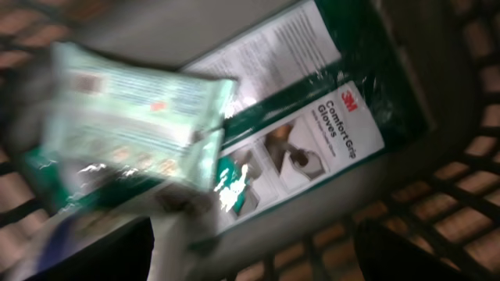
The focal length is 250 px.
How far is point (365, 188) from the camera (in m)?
0.206
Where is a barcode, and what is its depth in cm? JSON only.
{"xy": [87, 82], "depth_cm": 18.5}
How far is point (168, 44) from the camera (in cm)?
19.8
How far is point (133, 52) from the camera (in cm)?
20.0
